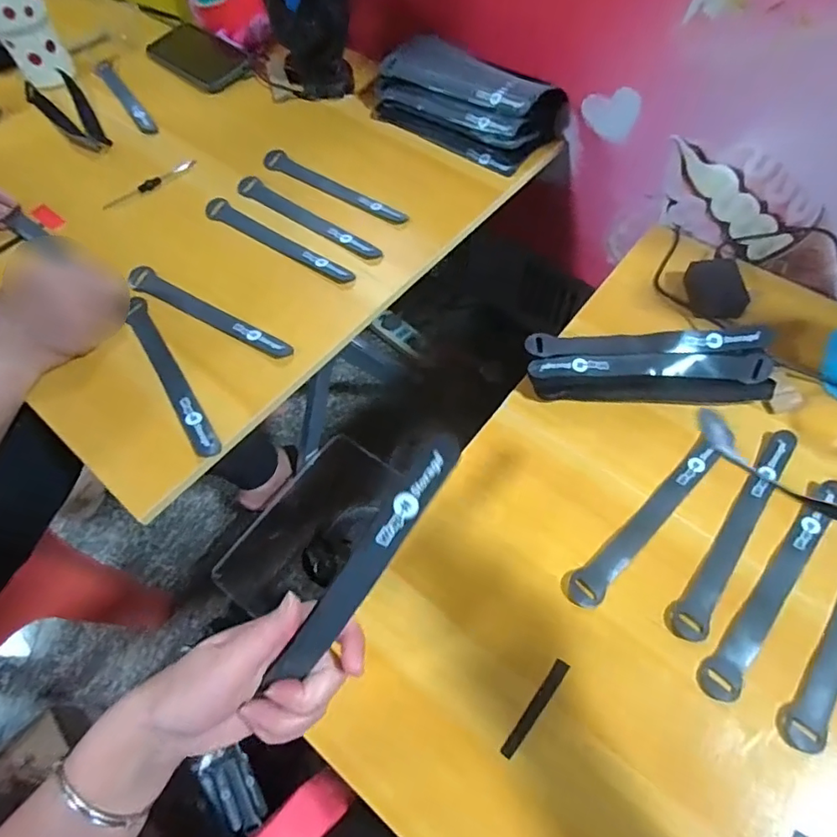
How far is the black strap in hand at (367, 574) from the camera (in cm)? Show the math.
Opposite edges: (450, 434), (285, 679)
Actual span: about 16.0 cm
Span in the image = sqrt((450 - 285)^2 + (679 - 434)^2) = 295 px
Focal length: about 530 px
Distance from the camera = focal length * actual span / span in the image = 530 * 16.0 / 295 = 28.7 cm
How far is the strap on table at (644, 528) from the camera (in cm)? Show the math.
Opposite edges: (716, 453), (570, 602)
Actual span: about 16.4 cm
Span in the image = sqrt((716 - 570)^2 + (602 - 453)^2) = 209 px
Distance from the camera = focal length * actual span / span in the image = 530 * 16.4 / 209 = 41.6 cm
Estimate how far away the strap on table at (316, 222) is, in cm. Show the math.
Opposite edges: (240, 180), (378, 260)
Actual span: about 17.3 cm
Span in the image = sqrt((378 - 240)^2 + (260 - 180)^2) = 160 px
Distance from the camera = focal length * actual span / span in the image = 530 * 17.3 / 160 = 57.3 cm
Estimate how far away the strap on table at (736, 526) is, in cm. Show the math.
Opposite edges: (776, 432), (680, 638)
Actual span: about 17.5 cm
Span in the image = sqrt((776 - 680)^2 + (638 - 432)^2) = 227 px
Distance from the camera = focal length * actual span / span in the image = 530 * 17.5 / 227 = 40.9 cm
